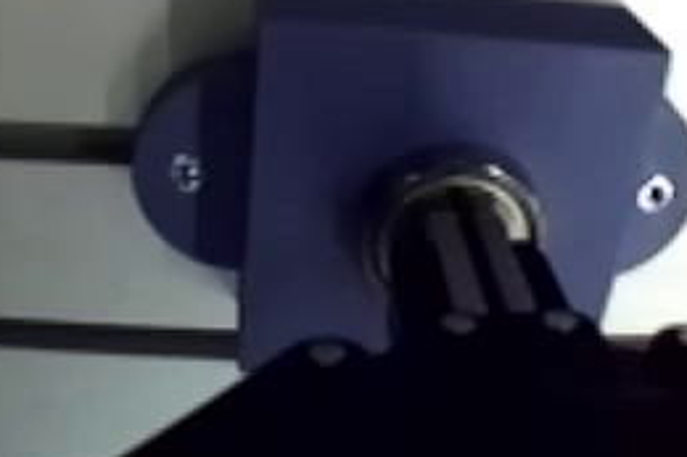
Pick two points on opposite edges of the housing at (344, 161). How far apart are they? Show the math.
True size: about 11.2 cm
Endpoints: (137, 193), (678, 111)
Size in pixels = sqrt((678 - 137)^2 + (193 - 111)^2) = 547 px
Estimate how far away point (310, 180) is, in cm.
18.4
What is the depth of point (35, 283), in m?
0.222
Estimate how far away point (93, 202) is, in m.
0.213
